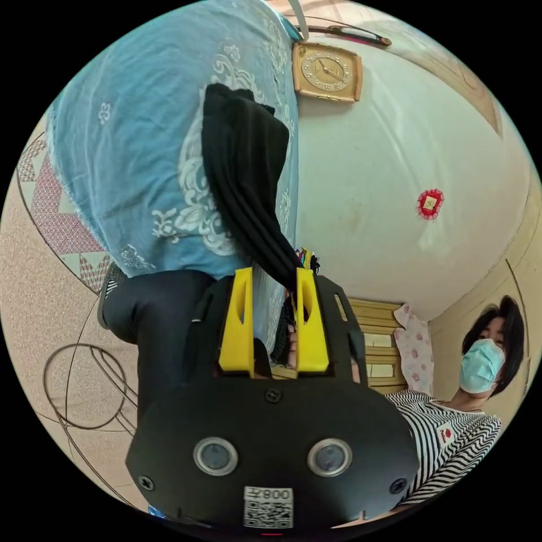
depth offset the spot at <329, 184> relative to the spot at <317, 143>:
0.3 m
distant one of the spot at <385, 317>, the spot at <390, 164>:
the spot at <385, 317>
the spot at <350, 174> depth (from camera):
1.5 m
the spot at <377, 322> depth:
3.0 m
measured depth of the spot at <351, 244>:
2.3 m
